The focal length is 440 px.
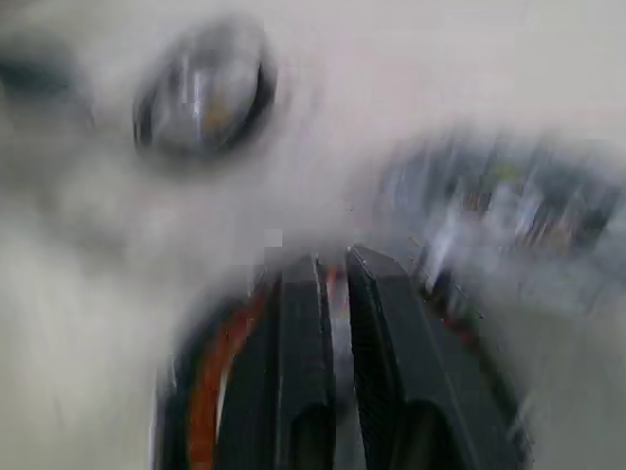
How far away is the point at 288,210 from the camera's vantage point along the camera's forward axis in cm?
20.1

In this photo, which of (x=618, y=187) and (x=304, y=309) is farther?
(x=618, y=187)

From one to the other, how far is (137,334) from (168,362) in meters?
0.022

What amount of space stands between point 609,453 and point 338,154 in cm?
15.3

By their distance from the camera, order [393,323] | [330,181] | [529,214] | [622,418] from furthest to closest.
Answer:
[330,181]
[529,214]
[622,418]
[393,323]

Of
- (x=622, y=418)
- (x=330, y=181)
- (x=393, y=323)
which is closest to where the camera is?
(x=393, y=323)

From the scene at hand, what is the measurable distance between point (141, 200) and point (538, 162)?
0.615 ft

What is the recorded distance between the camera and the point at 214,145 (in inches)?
9.13

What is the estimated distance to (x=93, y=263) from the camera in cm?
21.1

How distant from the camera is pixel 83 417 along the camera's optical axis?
6.30 inches

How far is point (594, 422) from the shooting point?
11.8 cm

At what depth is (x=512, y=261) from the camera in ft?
0.453

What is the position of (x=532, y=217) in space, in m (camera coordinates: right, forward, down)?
(0.073, 0.149, -0.006)

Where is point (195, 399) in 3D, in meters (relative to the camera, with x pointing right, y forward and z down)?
(-0.035, 0.131, 0.049)

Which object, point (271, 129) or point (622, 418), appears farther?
point (271, 129)

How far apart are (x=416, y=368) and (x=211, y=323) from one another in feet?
0.322

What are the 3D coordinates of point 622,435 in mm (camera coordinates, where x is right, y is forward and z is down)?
(79, 115, 51)

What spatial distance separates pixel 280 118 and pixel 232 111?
0.091 ft

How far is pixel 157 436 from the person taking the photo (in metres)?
0.148

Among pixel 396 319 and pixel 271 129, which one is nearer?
pixel 396 319

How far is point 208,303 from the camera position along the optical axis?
17.8 centimetres

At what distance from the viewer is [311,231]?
0.619ft

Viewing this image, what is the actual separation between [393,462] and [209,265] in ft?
0.463
